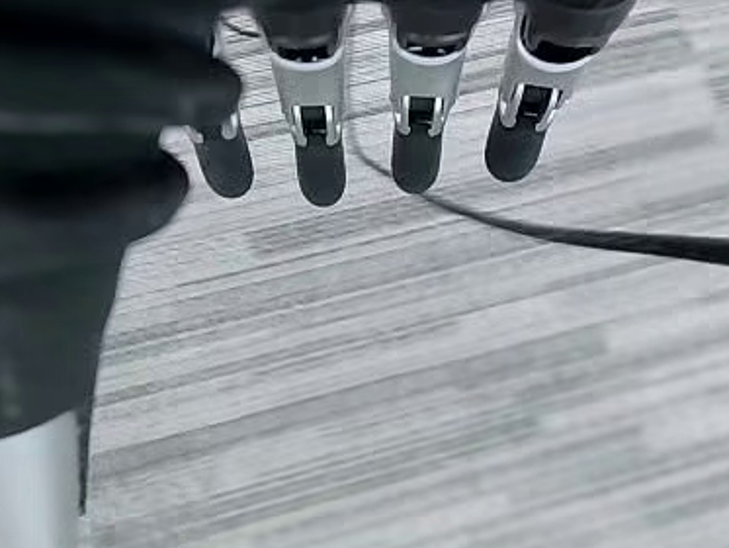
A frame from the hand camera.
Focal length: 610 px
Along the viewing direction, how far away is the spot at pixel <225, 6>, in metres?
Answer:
0.066 metres from the camera.
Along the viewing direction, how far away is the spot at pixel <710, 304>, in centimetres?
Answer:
It's about 69.1 centimetres away.
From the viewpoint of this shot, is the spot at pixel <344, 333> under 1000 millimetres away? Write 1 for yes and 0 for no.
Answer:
1
